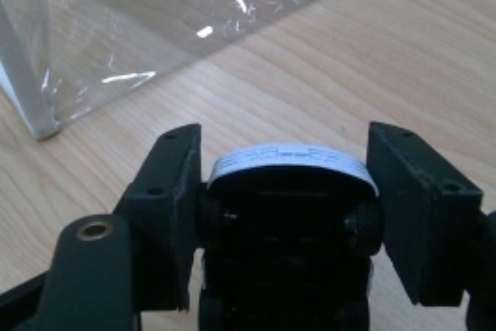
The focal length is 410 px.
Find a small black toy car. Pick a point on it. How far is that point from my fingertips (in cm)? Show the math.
Where the fingertips would meet: pixel (283, 149), depth ~ 11.2 cm
Small black toy car: pixel (286, 251), depth ~ 8.7 cm
Forward = object depth - fingertip depth = 8.7 - 11.2 = -2.5 cm
Right of the fingertips ~ -0.1 cm
Down from the fingertips ~ 2.0 cm
Distance = sqrt(forward**2 + right**2 + down**2) = sqrt((-2.5)**2 + (-0.1)**2 + 2.0**2) = 3.2 cm
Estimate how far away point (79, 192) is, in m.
0.17
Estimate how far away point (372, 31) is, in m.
0.24
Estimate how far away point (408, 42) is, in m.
0.23
